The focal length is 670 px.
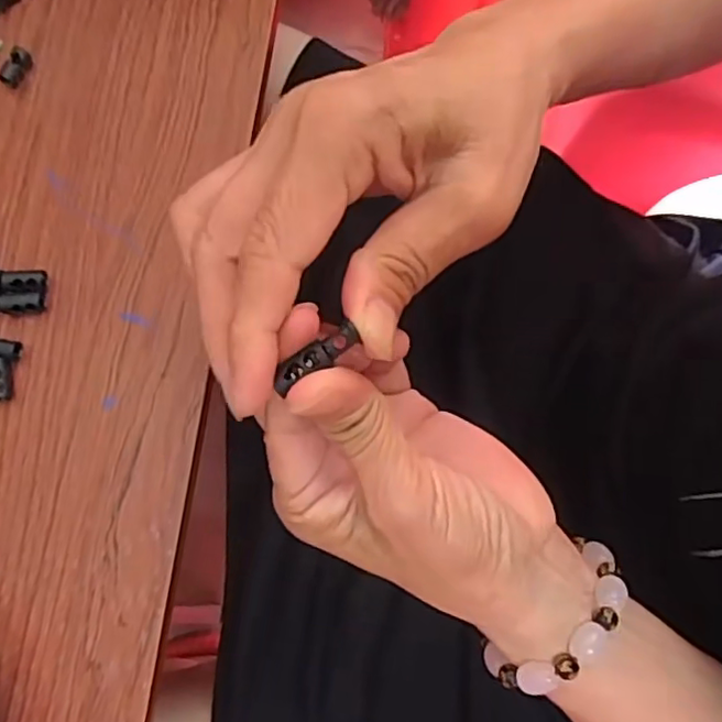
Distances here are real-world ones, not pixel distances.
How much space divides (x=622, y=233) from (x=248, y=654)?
346mm

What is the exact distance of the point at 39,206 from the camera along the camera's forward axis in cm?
30.9

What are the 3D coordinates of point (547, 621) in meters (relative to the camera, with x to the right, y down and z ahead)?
(0.062, 0.086, 0.225)

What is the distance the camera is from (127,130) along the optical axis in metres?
0.322

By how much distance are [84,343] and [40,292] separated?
3.0 cm

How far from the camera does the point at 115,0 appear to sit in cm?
33.8

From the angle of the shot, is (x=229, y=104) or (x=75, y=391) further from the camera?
(x=229, y=104)

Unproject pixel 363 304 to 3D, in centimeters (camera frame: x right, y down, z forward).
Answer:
(0.1, -1.6, 19.1)

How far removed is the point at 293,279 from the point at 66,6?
0.852 feet

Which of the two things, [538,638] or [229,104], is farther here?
[229,104]

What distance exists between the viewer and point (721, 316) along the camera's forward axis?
0.358 meters

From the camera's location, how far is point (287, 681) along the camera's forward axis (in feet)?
1.146

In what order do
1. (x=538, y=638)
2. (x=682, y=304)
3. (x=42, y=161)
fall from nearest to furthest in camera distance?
(x=538, y=638), (x=42, y=161), (x=682, y=304)

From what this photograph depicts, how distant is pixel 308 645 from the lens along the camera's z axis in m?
0.359

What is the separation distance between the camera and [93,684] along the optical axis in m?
0.262

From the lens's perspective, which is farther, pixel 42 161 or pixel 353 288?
pixel 42 161

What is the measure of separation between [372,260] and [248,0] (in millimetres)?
218

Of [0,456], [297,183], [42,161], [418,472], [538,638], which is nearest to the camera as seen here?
[297,183]

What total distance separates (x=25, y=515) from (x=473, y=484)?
7.55 inches

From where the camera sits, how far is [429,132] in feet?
0.610

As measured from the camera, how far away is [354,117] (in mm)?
176

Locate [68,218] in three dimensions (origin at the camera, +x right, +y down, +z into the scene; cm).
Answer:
(-13.7, -6.7, 30.8)

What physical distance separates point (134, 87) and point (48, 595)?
240mm
